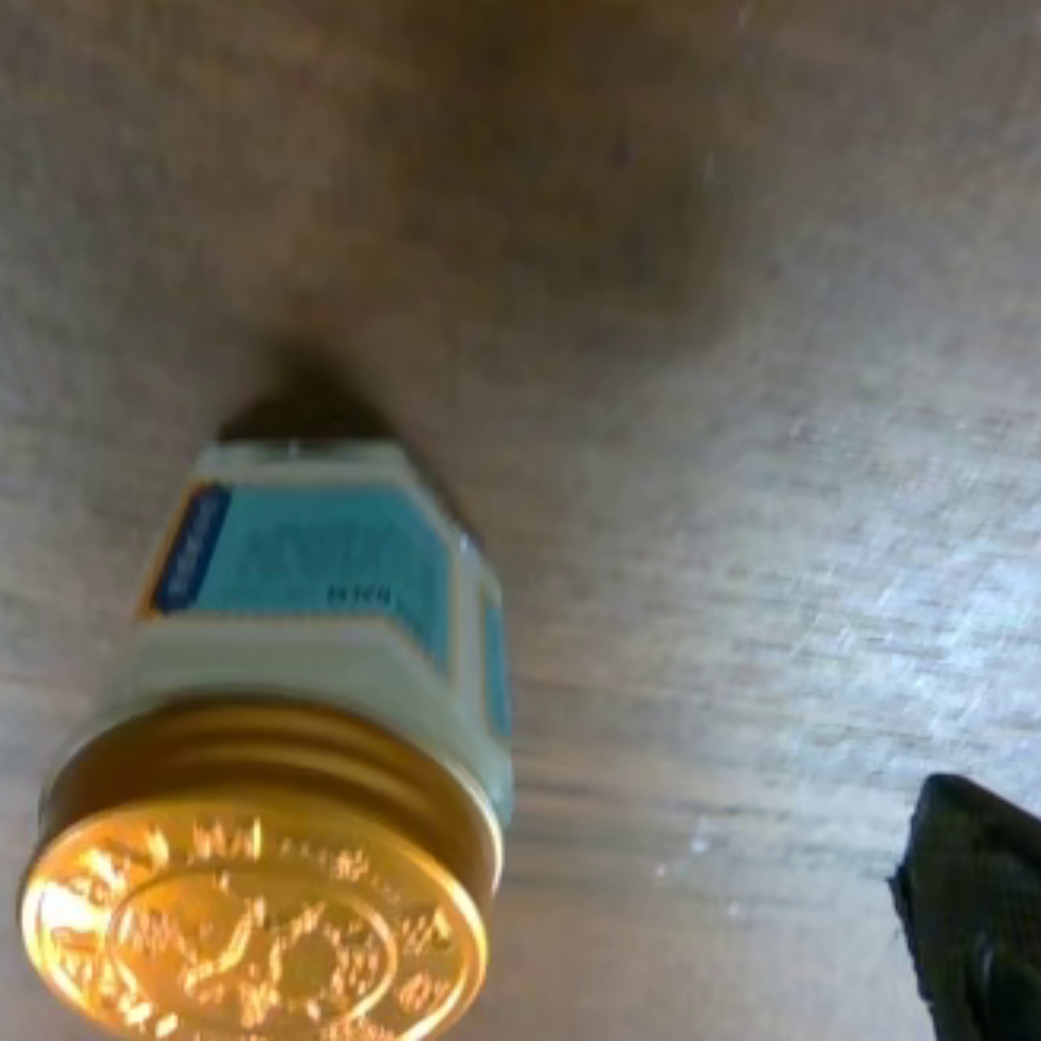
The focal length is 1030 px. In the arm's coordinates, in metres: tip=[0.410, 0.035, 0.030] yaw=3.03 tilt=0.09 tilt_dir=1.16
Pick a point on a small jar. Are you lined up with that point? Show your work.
Small jar: at (277, 804)
Where the gripper would land: (426, 837)
Error right in the image ≈ -0.011 m
Error up in the image ≈ 0.017 m
Image right, in the arm's axes = (cos(yaw), sin(yaw)) = (cos(3.03), sin(3.03)) = (-0.994, 0.111)
Image up, in the arm's axes = (-sin(yaw), cos(yaw)) = (-0.111, -0.994)
Move = error right × image right + error up × image up = -0.011 × (-0.994, 0.111) + 0.017 × (-0.111, -0.994) = (0.009, -0.018) m
New position = tip + move = (0.410, 0.035) + (0.009, -0.018) = (0.419, 0.017) m
Length of the move = √(0.009² + (-0.018)²) = 0.02012 m
Lined up (within 0.02 m)? 0.02012 ≥ 0.02, so no
